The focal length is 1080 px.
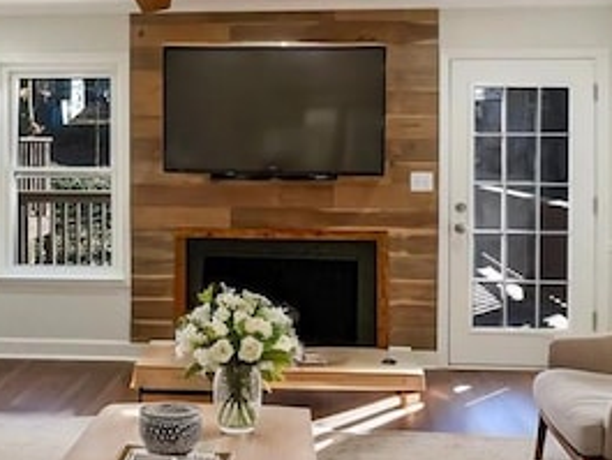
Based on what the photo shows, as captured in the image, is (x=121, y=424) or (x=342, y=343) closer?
(x=121, y=424)

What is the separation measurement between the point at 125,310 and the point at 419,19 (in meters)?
2.62

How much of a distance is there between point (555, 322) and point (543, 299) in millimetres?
166

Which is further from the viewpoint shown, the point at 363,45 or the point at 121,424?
the point at 363,45

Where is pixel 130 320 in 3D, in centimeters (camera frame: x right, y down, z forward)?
(-115, 59, 705)

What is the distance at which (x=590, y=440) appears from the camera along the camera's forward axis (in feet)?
12.9

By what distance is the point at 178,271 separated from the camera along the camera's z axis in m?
6.96

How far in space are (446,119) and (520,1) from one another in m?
0.81

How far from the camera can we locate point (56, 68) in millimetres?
7112

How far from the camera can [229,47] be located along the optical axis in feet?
22.6

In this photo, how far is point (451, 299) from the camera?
6954 mm

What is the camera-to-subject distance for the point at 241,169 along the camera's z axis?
22.5 ft

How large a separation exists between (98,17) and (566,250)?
3.34m

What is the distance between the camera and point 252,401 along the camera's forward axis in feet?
12.2

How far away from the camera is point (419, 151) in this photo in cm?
688

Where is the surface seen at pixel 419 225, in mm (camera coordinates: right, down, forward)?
(710, -22, 6889)

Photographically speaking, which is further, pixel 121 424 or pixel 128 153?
pixel 128 153

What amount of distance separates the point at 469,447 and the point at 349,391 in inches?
45.5

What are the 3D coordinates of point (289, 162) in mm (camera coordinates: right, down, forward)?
(-104, -411, 6824)

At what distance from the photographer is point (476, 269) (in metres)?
6.97

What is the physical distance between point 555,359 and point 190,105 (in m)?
3.04
